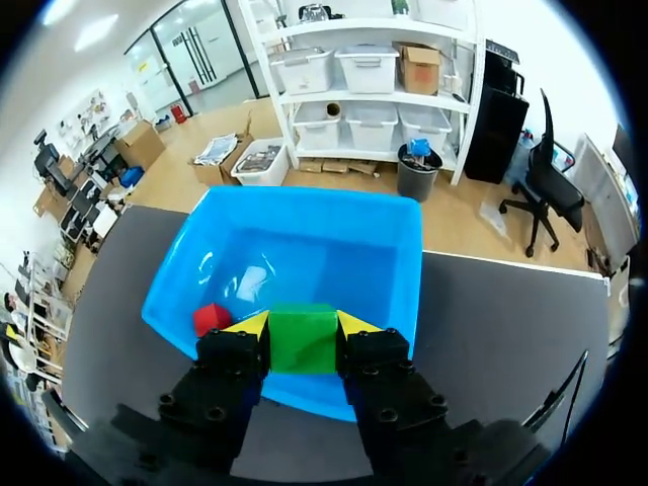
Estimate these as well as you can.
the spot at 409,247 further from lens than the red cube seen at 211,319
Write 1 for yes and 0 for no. 0
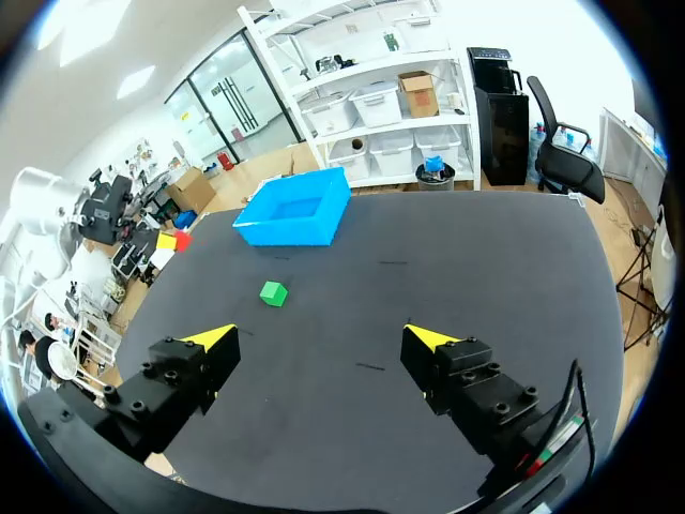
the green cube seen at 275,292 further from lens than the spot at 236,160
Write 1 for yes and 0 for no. 0
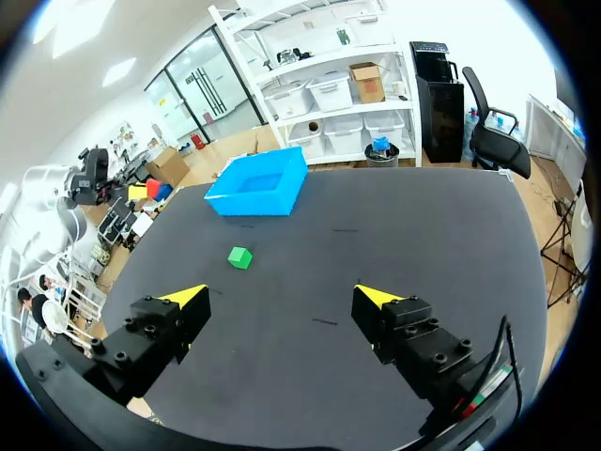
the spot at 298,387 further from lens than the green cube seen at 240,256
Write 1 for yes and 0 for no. 0
